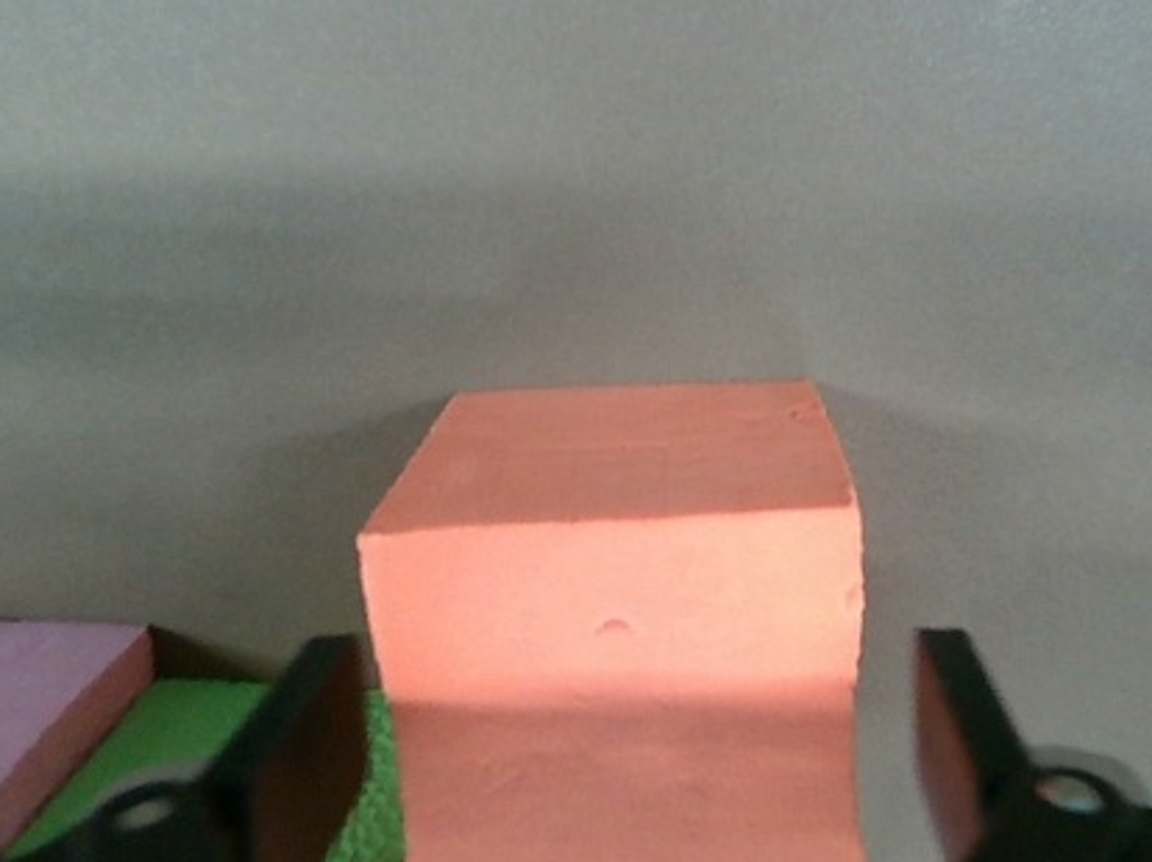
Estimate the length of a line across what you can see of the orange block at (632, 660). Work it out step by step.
Real size ≈ 5.9 cm
Endpoints: (375, 665), (857, 657)
Apparent size = sqrt((857 - 375)^2 + (665 - 657)^2) = 482 px
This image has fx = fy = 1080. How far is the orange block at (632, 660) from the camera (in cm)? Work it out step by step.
Depth = focal length * real size / apparent size = 1080 * 5.9 / 482 = 13.2 cm
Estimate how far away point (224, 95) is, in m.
0.174
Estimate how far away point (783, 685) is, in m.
0.131
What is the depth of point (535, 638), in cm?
13.0
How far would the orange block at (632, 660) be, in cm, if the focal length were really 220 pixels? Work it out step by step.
Depth = focal length * real size / apparent size = 220 * 5.9 / 482 = 2.7 cm
